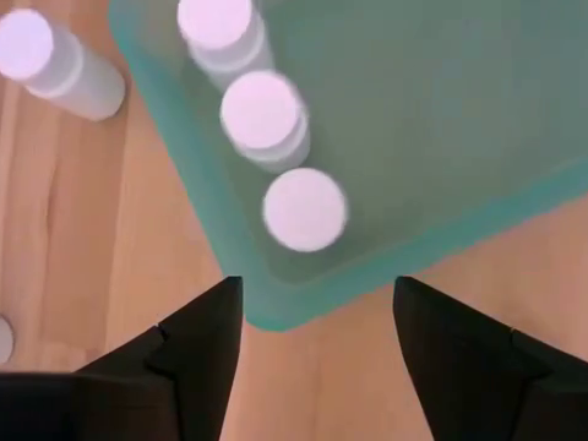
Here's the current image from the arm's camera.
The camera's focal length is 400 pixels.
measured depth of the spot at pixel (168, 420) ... 2.2 in.
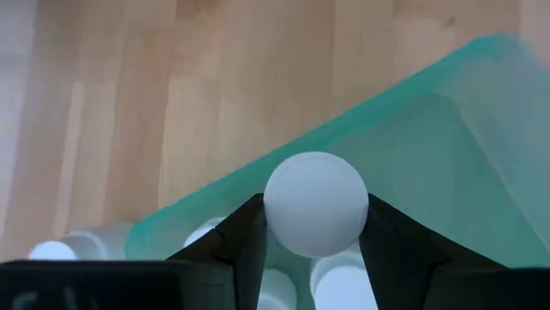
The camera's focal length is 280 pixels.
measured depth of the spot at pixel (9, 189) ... 9.6 in.
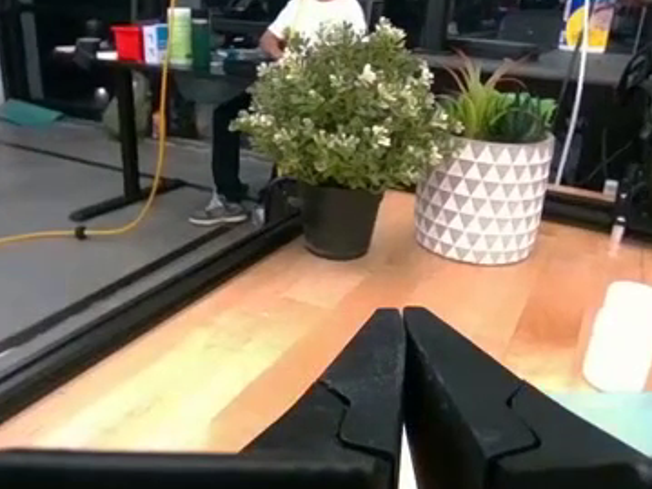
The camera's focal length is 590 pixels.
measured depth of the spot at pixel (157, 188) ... 121.5 in.
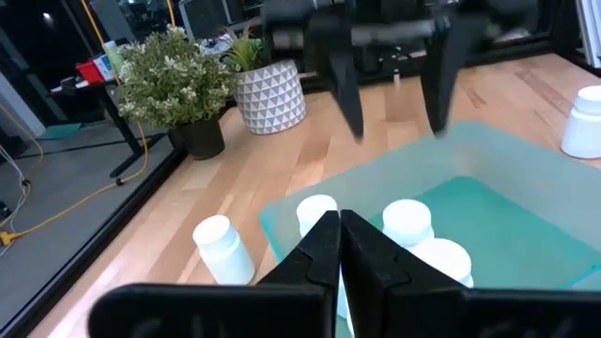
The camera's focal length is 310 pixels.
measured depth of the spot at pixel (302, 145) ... 20.2 in.
